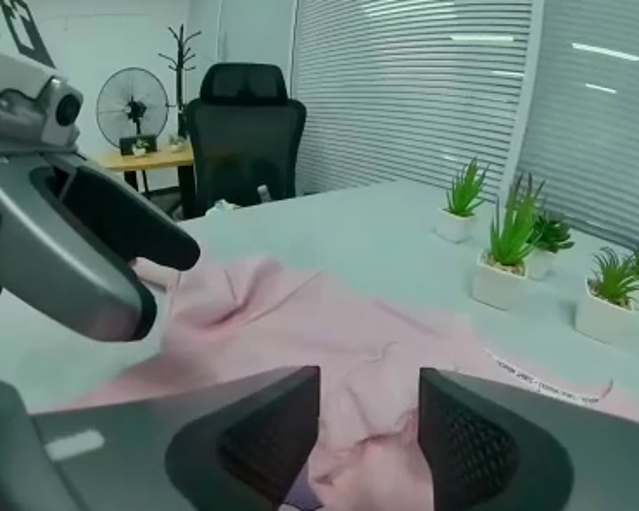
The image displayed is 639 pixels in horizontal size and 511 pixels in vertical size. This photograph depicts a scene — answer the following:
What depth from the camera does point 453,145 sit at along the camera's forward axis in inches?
27.57

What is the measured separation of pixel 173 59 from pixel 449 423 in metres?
3.07

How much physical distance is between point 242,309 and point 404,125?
84.2cm

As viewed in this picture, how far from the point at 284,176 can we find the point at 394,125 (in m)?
0.54

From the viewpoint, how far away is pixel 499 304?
0.23m

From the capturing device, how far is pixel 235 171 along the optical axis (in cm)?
111.2

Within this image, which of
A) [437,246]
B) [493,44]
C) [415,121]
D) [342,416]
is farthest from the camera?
[415,121]

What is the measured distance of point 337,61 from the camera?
94.1cm

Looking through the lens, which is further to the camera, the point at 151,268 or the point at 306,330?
the point at 151,268

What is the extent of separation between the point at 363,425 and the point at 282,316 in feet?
0.37

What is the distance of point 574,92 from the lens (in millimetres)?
393

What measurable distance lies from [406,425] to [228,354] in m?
0.13

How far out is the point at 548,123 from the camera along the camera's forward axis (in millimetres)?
474

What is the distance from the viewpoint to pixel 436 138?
73.8 cm

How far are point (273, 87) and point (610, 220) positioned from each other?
1.26 m

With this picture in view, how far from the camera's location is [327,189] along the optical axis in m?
1.21

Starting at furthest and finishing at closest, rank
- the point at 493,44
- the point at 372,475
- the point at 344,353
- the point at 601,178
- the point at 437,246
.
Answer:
the point at 493,44
the point at 601,178
the point at 437,246
the point at 344,353
the point at 372,475

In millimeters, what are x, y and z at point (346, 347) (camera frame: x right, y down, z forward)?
(19, 71, 193)

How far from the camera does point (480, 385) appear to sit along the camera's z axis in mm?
73

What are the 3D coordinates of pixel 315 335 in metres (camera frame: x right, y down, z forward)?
(-0.004, 0.064, 0.205)

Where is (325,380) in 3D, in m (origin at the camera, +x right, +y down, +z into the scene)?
(0.002, 0.085, 0.169)

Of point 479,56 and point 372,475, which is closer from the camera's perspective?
point 372,475

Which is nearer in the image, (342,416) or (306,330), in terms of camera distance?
(342,416)
